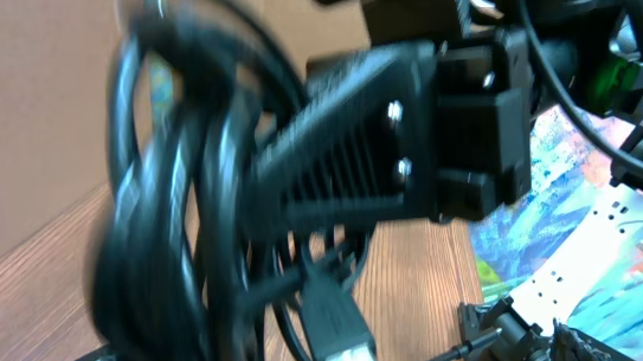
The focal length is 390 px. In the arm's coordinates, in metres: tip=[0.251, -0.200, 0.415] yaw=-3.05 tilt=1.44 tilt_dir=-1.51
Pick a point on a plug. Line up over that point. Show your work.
Plug: at (335, 326)
Where the gripper would land: (365, 342)
Gap right in the picture ≈ -0.008 m
Gap up in the picture ≈ 0.006 m
Picture right, in the arm's axes = (cos(yaw), sin(yaw)) = (cos(-3.05), sin(-3.05)) = (-0.996, -0.091)
Picture up, in the arm's axes = (-sin(yaw), cos(yaw)) = (0.091, -0.996)
Move = gap right · picture right + gap up · picture up = -0.008 · (-0.996, -0.091) + 0.006 · (0.091, -0.996) = (0.009, -0.005) m
Goal = tip + move = (0.251, -0.200) + (0.009, -0.005) = (0.260, -0.205) m
Distance to move = √(0.009² + (-0.005)²) = 0.010 m
Lined up before moving (within 0.02 m)? 0.010 < 0.02, so yes
